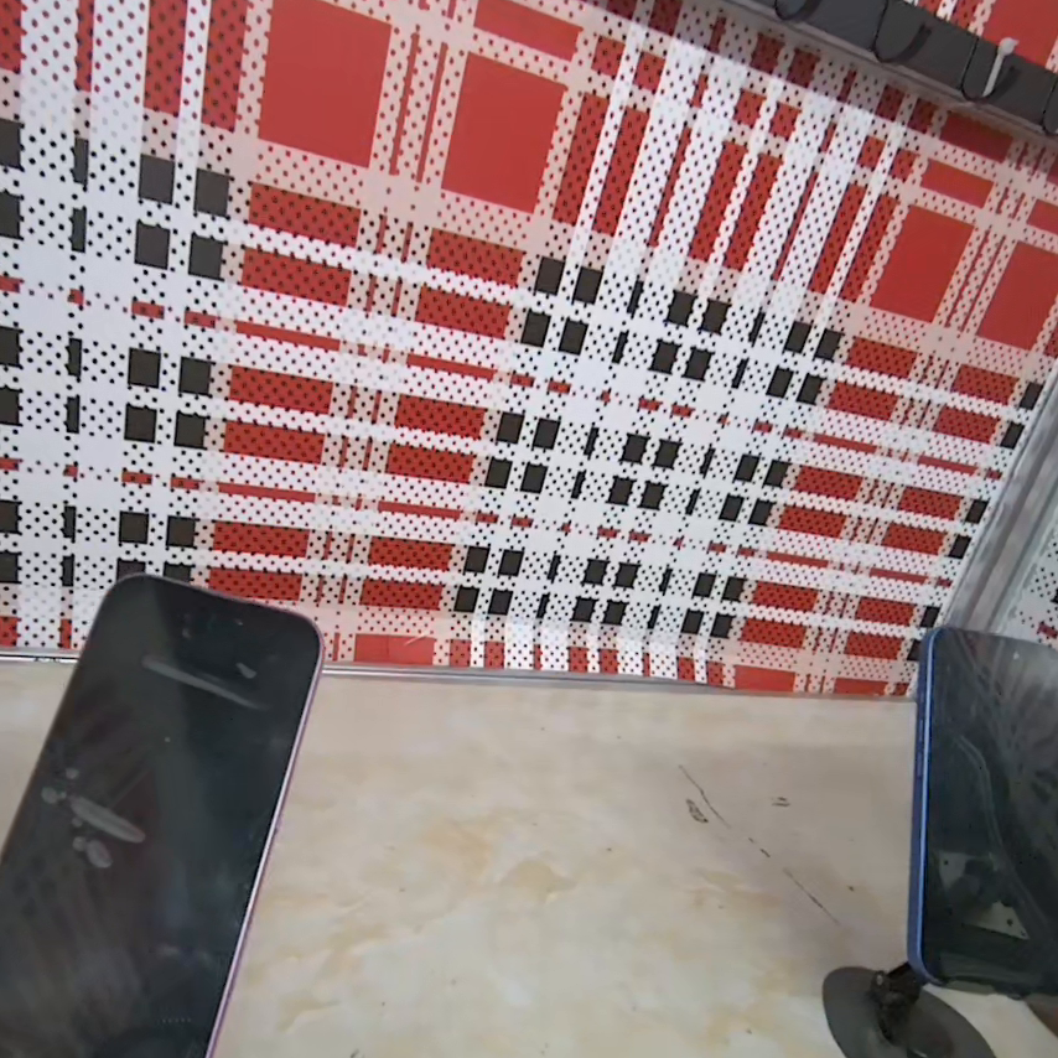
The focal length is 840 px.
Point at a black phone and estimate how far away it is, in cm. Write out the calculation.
Position in the image: (88, 984)
Endpoints: (9, 833), (253, 901)
Apparent span = √((253 - 9)² + (901 - 833)²) = 253 px
Actual span ≈ 7.1 cm
Distance from the camera = focal length × actual span / apparent span = 840 × 7.1 / 253 = 23.6 cm
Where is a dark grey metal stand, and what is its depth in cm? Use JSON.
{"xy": [890, 1025], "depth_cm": 39.9}
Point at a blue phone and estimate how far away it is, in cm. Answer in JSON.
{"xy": [989, 787], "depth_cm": 37.2}
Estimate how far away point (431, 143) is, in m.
0.52
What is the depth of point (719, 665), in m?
0.78
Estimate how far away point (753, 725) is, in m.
0.67
